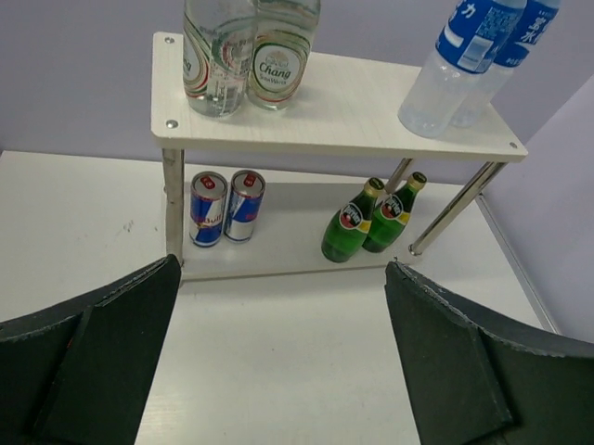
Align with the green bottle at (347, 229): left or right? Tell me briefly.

Right, that's it.

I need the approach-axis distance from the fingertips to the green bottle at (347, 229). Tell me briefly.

0.288 m.

